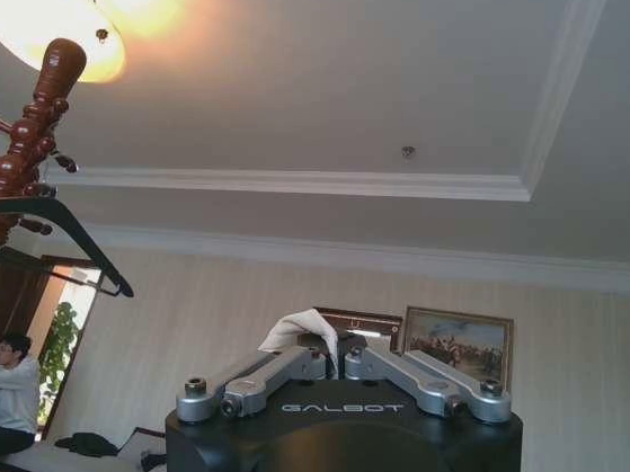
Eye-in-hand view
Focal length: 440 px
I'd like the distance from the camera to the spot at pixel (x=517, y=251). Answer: 11.5 feet
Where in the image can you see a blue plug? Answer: Not in the image
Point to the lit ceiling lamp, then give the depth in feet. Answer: (x=47, y=17), 5.3 feet
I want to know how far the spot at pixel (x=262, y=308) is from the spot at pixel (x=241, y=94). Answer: 7.0 feet
